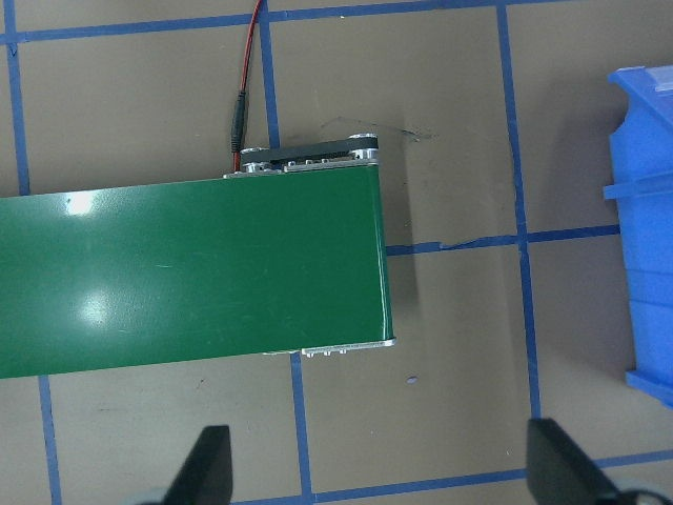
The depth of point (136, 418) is 47 centimetres.
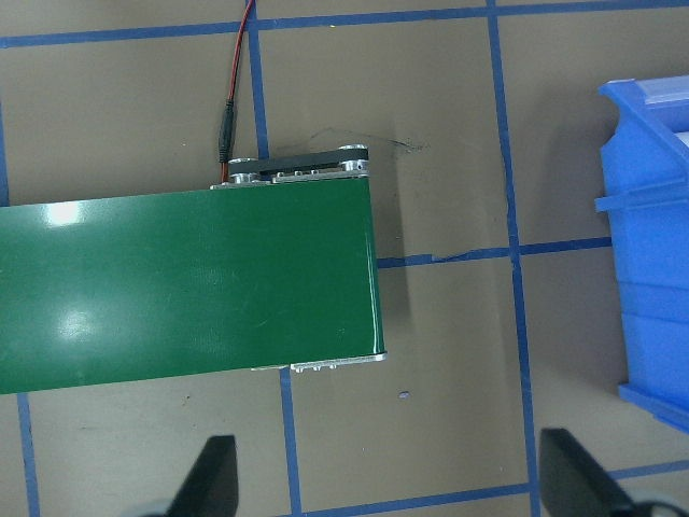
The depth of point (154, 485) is 47 centimetres.
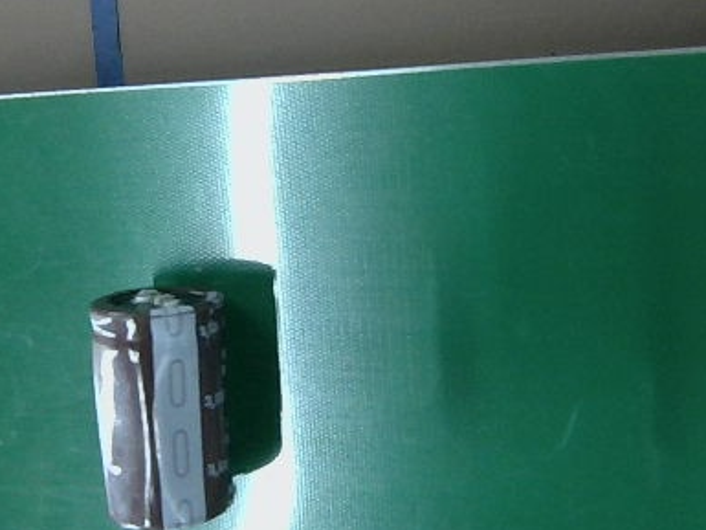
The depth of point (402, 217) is 19 centimetres.
